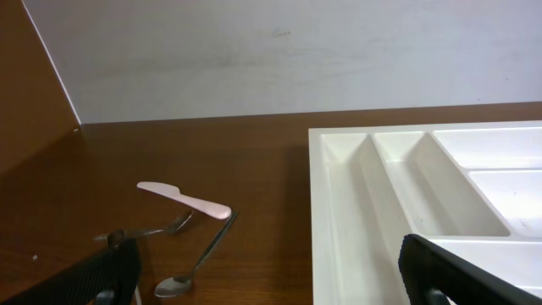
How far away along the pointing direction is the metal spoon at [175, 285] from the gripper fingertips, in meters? Around 0.113 m
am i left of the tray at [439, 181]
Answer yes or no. Yes
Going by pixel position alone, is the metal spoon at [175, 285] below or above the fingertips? Below
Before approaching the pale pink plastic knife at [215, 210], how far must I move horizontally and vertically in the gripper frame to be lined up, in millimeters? Left by 74 mm, then down by 154 mm
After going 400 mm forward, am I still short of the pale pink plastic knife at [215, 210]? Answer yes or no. No
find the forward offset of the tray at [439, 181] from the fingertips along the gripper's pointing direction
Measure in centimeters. Around 22.8 cm
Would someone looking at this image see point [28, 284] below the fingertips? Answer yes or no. Yes
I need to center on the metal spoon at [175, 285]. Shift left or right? Left
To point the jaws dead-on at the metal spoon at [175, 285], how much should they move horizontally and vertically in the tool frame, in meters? Left by 0.094 m, then down by 0.163 m
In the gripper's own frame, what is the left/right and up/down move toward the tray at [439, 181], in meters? Right by 0.215 m, then down by 0.115 m
